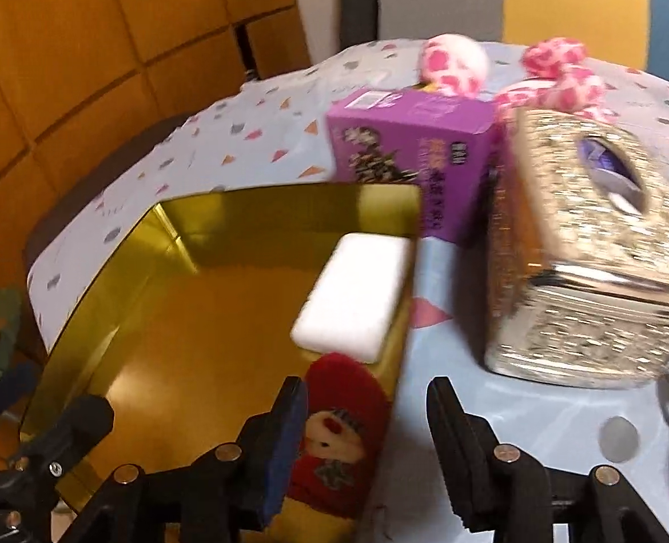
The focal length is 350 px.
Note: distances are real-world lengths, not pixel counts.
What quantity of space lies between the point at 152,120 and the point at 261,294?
93.2 cm

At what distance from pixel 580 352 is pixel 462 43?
0.30 m

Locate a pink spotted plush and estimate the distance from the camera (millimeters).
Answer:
(454, 59), 275 millimeters

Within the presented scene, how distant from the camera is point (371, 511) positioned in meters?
0.15

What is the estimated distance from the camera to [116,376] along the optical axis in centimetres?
25.7

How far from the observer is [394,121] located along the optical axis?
8.72 inches

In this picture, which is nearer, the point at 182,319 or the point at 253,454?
the point at 253,454

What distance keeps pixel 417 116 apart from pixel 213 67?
1.09 meters

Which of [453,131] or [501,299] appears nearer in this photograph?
[501,299]

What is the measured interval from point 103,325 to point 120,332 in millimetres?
20

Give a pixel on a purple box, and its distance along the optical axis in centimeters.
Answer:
(409,156), 23.4 centimeters

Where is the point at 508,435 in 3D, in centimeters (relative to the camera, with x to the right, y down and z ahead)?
(9.7, 9.2, 16.6)

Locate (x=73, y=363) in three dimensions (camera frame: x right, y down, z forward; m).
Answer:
(-0.240, 0.077, 0.248)

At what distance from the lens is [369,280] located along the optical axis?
232 mm

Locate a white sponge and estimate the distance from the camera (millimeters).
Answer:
[354, 293], 228 millimeters

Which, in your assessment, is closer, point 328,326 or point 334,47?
point 328,326

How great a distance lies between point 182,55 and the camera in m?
0.90

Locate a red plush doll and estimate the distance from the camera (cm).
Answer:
(343,436), 15.3 cm

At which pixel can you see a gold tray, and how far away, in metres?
(163,259), 0.349 metres

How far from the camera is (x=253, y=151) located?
47.2 cm

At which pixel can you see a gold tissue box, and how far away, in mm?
(586,259), 116 mm

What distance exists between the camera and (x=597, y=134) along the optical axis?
0.564 feet

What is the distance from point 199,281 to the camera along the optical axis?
0.31 metres
